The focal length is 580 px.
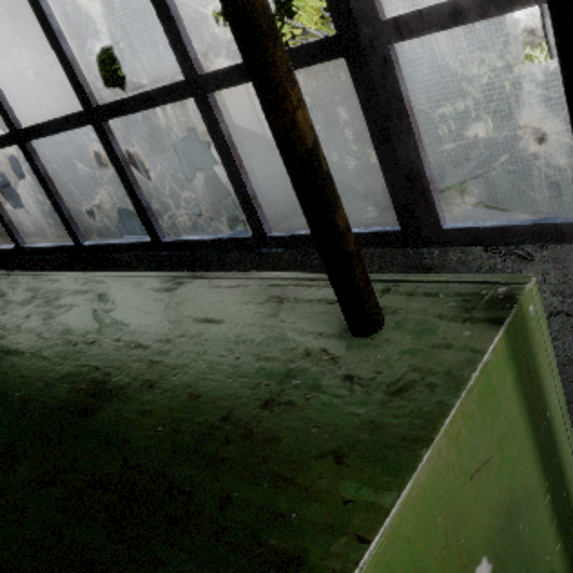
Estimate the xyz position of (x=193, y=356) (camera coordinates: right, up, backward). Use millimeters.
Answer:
(-338, -259, -2393)

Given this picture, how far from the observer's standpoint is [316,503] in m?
1.45

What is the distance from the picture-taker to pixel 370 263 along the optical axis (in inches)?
147

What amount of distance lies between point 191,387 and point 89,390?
0.51 meters

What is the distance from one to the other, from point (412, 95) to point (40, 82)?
8325cm

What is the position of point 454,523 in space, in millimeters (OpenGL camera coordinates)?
(445, -614, -1517)

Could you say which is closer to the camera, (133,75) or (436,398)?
(436,398)

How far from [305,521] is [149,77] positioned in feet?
66.3

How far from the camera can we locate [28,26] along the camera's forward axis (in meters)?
17.1

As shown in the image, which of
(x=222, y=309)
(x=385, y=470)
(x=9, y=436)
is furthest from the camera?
(x=222, y=309)

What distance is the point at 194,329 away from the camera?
2.61 m

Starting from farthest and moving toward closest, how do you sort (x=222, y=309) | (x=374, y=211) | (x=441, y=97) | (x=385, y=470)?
(x=441, y=97) → (x=374, y=211) → (x=222, y=309) → (x=385, y=470)

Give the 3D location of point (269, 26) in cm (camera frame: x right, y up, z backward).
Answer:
(-4, 73, -160)

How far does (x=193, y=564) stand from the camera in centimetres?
146

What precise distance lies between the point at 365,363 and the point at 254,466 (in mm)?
456

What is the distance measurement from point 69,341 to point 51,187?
3.38 metres

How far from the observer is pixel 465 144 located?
13705 mm

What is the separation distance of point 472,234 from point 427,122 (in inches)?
555

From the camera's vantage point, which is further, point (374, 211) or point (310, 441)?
point (374, 211)

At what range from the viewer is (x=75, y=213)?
20.2 feet

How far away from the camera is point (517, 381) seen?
1.80 m

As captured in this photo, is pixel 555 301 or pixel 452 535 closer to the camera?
pixel 452 535

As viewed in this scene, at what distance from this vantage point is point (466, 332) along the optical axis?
178cm
